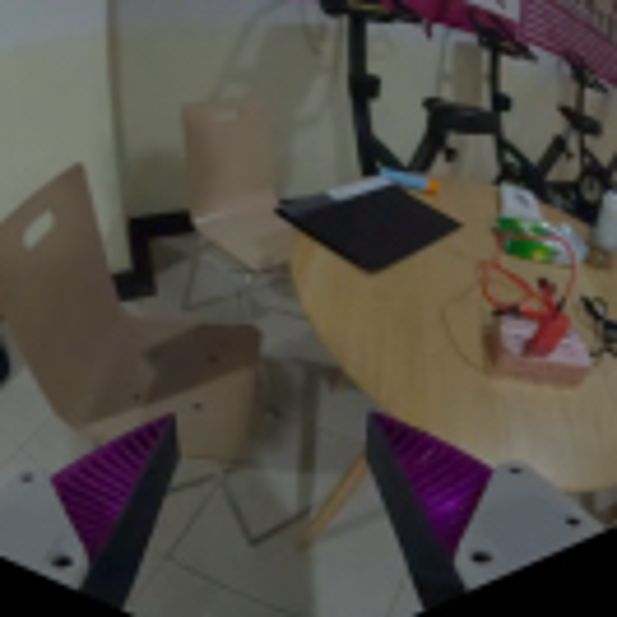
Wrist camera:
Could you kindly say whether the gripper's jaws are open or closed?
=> The gripper's jaws are open.
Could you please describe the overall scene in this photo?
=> A round wooden table with a flat dark item and various small objects on it stands in a room with a tiled floor. Two wooden chairs are beside it, and some exercise bikes are lined up near the wall behind. The two jaws of a gripper reach in from the bottom of the view.
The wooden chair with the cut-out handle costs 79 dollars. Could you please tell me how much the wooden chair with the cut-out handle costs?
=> The wooden chair costs 79 dollars.
What is the direct line distance between the point seen at <34, 30> and the round wooden table seen at <452, 331>? I need it in metres.
=> around 1.507 m
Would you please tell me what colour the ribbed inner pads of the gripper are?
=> The ribbed inner pads of the gripper are purple.
